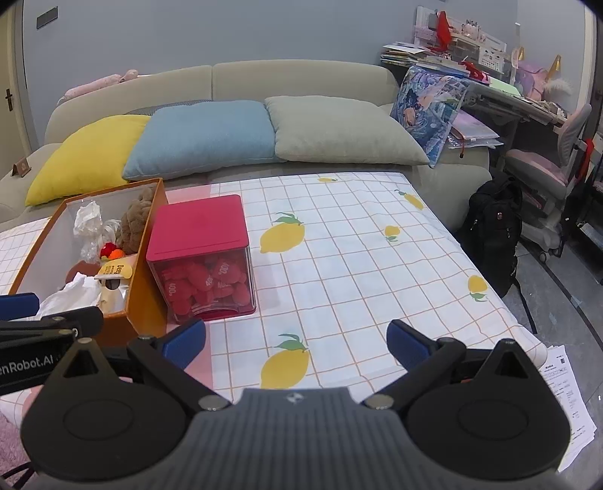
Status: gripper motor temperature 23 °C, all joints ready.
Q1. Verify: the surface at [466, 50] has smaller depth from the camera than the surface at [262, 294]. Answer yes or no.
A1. no

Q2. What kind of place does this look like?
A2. It looks like an indoor living area with a sofa, a covered table and a cluttered desk in the corner.

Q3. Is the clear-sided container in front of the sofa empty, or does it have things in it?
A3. It is filled with many red items.

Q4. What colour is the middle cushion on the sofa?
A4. The middle cushion is blue.

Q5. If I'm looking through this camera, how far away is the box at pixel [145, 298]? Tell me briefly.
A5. The depth at the box at pixel [145, 298] is 28.0 cm.

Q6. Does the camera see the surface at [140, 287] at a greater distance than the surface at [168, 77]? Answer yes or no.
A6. no

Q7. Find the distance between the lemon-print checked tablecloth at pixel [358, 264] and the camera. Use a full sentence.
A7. The lemon-print checked tablecloth at pixel [358, 264] is at a depth of 44.4 cm.

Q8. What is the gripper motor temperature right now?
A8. The gripper motor temperature is 23 °C.

